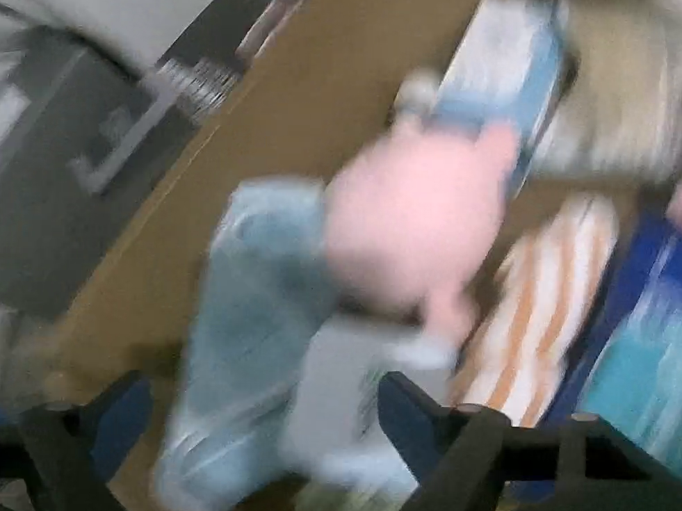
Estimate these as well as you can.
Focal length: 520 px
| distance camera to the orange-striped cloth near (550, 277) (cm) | 20.9 |
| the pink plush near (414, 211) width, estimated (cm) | 8.4 |
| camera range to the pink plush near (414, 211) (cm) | 22.6 |
